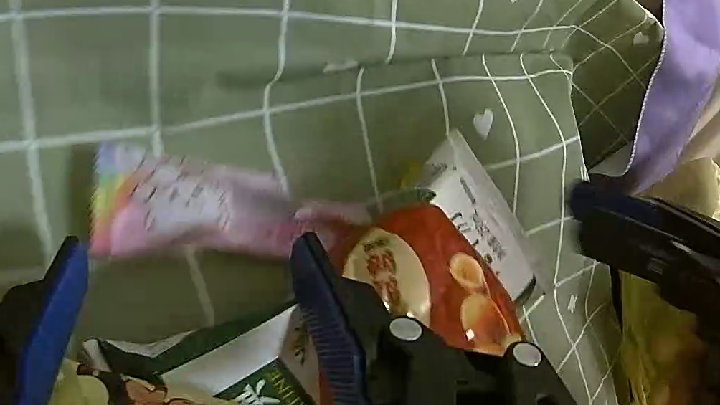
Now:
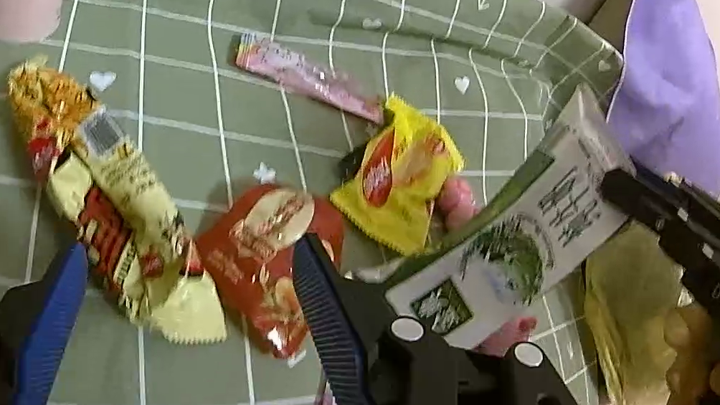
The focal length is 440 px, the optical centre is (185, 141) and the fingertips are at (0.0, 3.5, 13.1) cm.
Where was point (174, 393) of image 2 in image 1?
out of view
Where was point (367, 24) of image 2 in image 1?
[332, 69]
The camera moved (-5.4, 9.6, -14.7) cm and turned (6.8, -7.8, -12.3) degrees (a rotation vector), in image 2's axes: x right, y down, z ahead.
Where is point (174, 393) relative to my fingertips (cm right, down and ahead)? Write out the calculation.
Match in image 1: out of view, so can't triangulate
Depth ~ 15.8 cm
Right of the camera ~ -0.5 cm
Down from the camera ~ 10.3 cm
From the fingertips = (right, down, depth) - fingertips = (-0.5, 10.3, 15.8) - (0.0, 3.5, 13.1) = (-0.5, 6.8, 2.7) cm
Is that point where the fingertips would close? no
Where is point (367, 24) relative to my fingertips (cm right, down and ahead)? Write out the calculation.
Match in image 1: (332, 69)
Lens distortion: too large to triangulate
Depth ~ 30.9 cm
Right of the camera ~ 13.9 cm
Down from the camera ~ -9.1 cm
From the fingertips = (right, down, depth) - fingertips = (13.9, -9.1, 30.9) - (0.0, 3.5, 13.1) = (13.9, -12.6, 17.8) cm
Is that point where the fingertips would close? no
